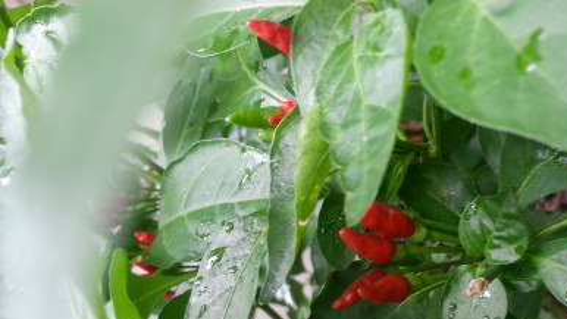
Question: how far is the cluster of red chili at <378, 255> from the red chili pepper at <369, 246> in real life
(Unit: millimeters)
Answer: Straight line: 6 millimeters.

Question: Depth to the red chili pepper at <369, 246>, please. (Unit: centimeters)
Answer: Estimated at 37.6 centimeters.

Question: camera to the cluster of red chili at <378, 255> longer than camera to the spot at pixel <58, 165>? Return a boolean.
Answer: True

